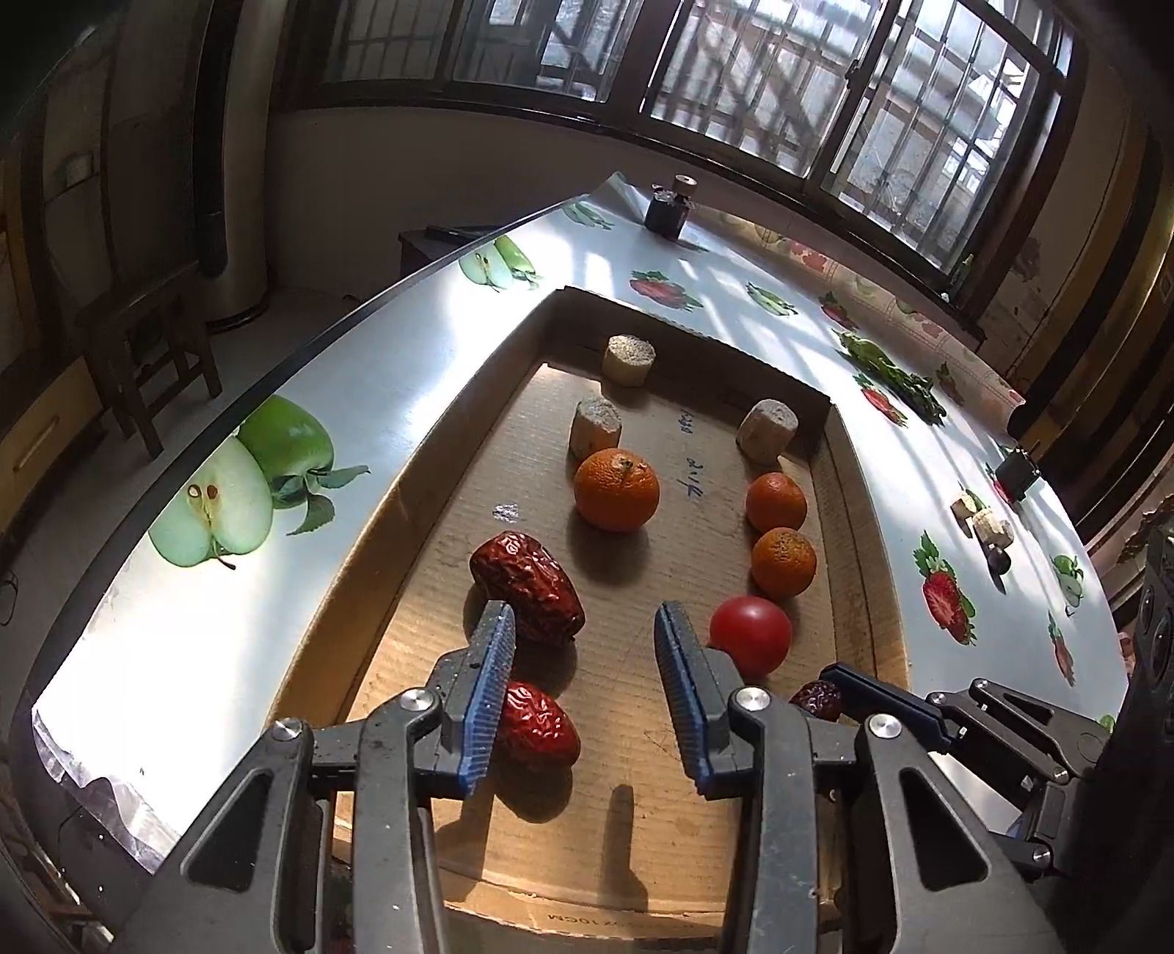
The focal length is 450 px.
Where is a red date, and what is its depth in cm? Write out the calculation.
Pixel: (515, 571)
Edges: (490, 540), (570, 641)
Size in the image = √((570 - 490)² + (641 - 540)²) = 129 px
True size ≈ 4.2 cm
Depth = focal length · true size / size in the image = 450 · 4.2 / 129 = 14.7 cm
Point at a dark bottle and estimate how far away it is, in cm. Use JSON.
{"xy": [670, 207], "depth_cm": 53.2}
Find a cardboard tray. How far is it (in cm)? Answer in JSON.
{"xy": [613, 849], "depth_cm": 11.1}
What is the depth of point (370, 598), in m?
0.13
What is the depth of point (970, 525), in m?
0.32
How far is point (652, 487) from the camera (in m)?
0.18
